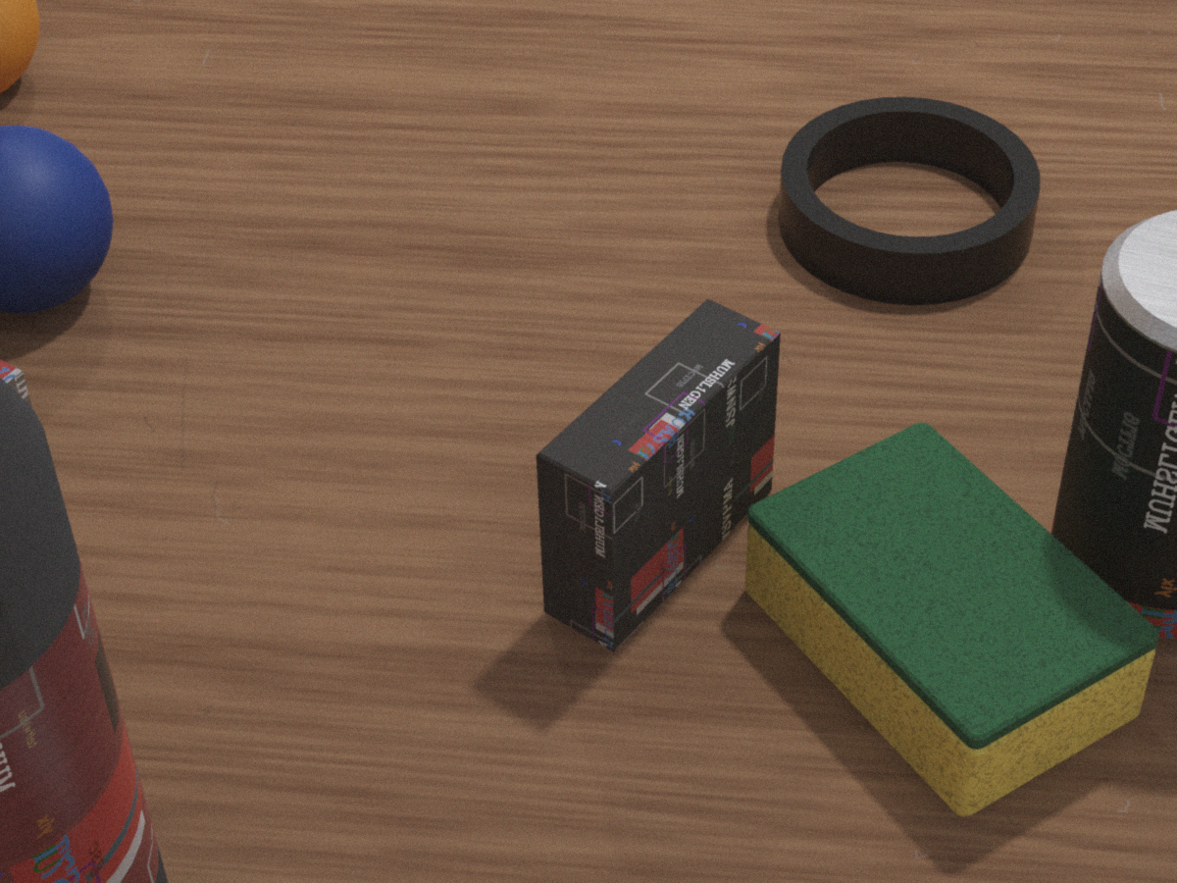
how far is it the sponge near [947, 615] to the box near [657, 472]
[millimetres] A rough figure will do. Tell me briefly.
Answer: approx 94mm
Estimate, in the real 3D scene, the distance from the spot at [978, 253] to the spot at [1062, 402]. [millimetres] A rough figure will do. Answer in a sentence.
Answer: My estimate is 64mm.
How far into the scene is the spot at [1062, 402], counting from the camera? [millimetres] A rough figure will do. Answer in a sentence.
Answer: Its depth is about 734mm.
